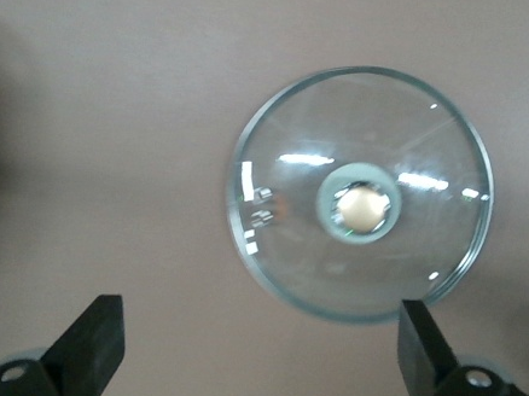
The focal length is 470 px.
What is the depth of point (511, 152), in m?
0.421
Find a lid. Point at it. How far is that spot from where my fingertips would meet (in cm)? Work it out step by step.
Where the fingertips would meet: at (261, 324), depth ≈ 16.4 cm
Lid: at (361, 192), depth ≈ 38.2 cm
Ahead = object depth - fingertip depth = 38.2 - 16.4 = 21.8 cm
Right of the fingertips ≈ 6.8 cm
Down from the fingertips ≈ -2.6 cm
Straight-line distance = √(ahead² + right² + down²) = √(21.8² + 6.8² + (-2.6)²) = 23.0 cm
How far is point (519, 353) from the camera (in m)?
0.430
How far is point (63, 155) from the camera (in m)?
0.448
